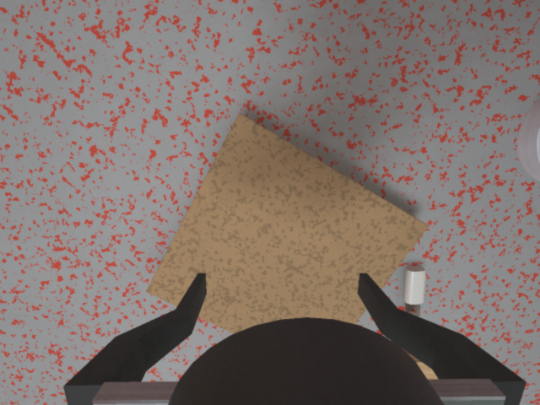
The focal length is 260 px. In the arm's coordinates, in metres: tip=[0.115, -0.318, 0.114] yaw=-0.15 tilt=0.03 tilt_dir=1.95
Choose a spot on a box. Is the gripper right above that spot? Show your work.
Box: pixel (281, 236)
Spot straight below the gripper: (277, 229)
Gap right in the picture ≈ 0.004 m
Gap up in the picture ≈ -0.005 m
Picture right, in the arm's axes = (cos(yaw), sin(yaw)) = (cos(-0.15), sin(-0.15)) = (0.989, -0.149)
Picture up, in the arm's axes = (-sin(yaw), cos(yaw)) = (0.149, 0.989)
Move = gap right · picture right + gap up · picture up = 0.004 · (0.989, -0.149) + (-0.005) · (0.149, 0.989) = (0.003, -0.006) m
New position = tip + move = (0.115, -0.318) + (0.003, -0.006) = (0.118, -0.324) m
Length of the move = √(0.003² + (-0.006)²) = 0.007 m
Lined up (within 0.02 m)? 0.007 < 0.02, so yes
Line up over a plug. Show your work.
Plug: pixel (413, 288)
Spot straight below the gripper: (277, 229)
Gap right in the picture ≈ 0.133 m
Gap up in the picture ≈ -0.062 m
Picture right, in the arm's axes = (cos(yaw), sin(yaw)) = (cos(-0.15), sin(-0.15)) = (0.989, -0.149)
Picture up, in the arm's axes = (-sin(yaw), cos(yaw)) = (0.149, 0.989)
Move = gap right · picture right + gap up · picture up = 0.133 · (0.989, -0.149) + (-0.062) · (0.149, 0.989) = (0.122, -0.081) m
New position = tip + move = (0.115, -0.318) + (0.122, -0.081) = (0.237, -0.399) m
Length of the move = √(0.122² + (-0.081)²) = 0.146 m
Lined up before moving (within 0.02 m)? 0.146 ≥ 0.02, so no
